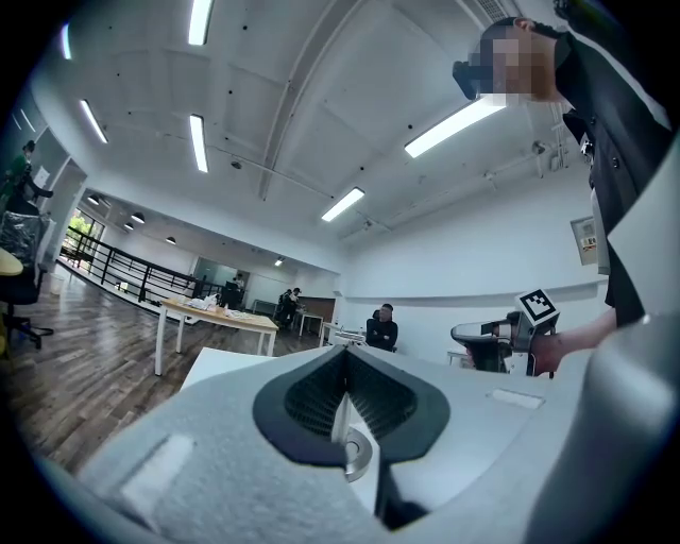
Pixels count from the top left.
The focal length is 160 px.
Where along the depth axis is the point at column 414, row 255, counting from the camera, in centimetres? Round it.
Its depth is about 289 cm.

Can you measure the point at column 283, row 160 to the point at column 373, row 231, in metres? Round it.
Looks like 2.61 m.

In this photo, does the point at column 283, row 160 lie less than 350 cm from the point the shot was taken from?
Yes

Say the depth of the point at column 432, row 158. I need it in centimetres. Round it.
It's 195 cm away.

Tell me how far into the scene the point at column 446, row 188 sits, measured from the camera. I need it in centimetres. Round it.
Close to 223 cm.

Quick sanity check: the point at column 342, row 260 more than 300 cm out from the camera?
Yes

